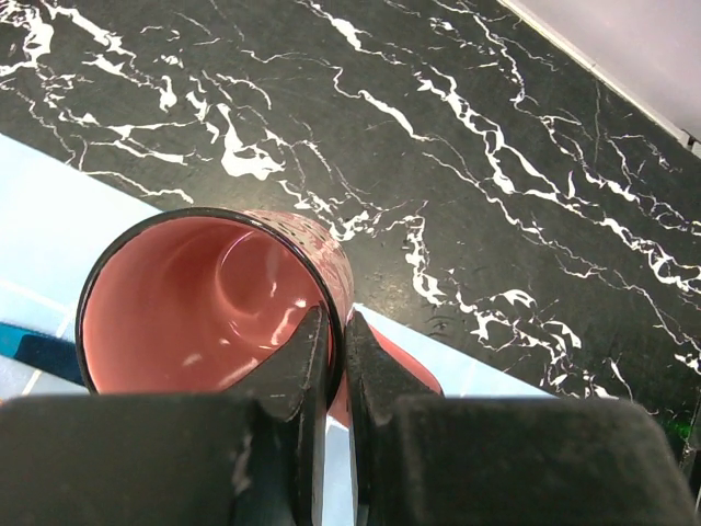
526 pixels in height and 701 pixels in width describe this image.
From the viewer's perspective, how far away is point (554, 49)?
36.1cm

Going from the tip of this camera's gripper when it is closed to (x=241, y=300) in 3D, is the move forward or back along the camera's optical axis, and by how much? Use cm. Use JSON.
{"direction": "forward", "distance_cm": 4.0}

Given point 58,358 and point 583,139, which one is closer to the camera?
point 58,358

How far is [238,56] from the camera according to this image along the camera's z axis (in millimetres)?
285

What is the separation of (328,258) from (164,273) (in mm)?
60

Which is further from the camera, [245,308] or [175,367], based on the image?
[245,308]

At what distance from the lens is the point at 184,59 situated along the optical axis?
27.5 centimetres

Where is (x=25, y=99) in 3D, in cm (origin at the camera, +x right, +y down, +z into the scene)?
(-18.4, -9.7, 24.6)

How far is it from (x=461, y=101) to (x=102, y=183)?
0.26 m

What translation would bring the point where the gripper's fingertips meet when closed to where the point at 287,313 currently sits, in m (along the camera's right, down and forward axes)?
(-0.022, 0.002, 0.040)

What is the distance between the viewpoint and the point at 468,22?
340 mm

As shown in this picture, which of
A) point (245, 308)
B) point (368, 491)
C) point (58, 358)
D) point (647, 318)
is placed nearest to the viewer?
point (368, 491)

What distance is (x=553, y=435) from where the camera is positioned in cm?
3.2

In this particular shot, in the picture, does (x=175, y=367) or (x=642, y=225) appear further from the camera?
(x=642, y=225)

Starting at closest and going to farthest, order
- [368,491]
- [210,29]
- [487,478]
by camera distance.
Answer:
[487,478], [368,491], [210,29]

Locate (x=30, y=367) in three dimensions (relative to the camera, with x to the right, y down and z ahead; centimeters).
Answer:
(-16.9, 5.5, 23.0)

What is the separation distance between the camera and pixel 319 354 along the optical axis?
10.3 cm

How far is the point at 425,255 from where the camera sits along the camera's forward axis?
304 millimetres

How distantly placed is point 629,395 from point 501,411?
0.38 m

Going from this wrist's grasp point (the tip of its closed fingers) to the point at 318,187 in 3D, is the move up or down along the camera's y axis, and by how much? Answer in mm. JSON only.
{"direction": "up", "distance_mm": 71}

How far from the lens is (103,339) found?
134mm

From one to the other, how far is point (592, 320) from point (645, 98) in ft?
0.76

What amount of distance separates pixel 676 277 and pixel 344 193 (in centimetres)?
30.2

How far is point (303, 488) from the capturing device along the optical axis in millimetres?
62

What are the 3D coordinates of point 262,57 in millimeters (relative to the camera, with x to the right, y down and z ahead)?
(-54, -141, 289)

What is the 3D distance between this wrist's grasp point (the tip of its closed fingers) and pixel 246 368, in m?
0.05
